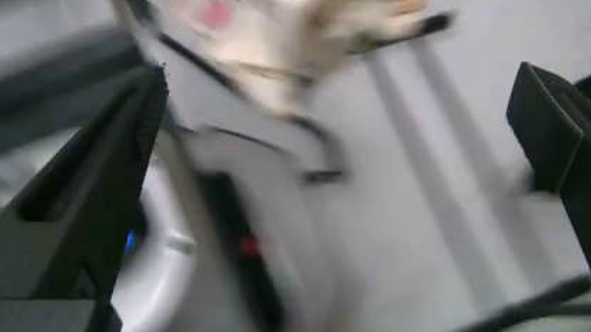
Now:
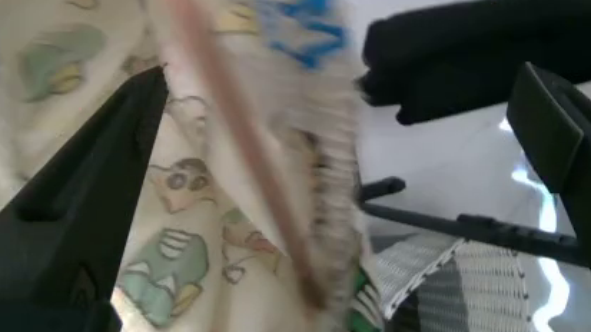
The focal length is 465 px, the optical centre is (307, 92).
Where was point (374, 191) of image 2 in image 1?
[568, 292]
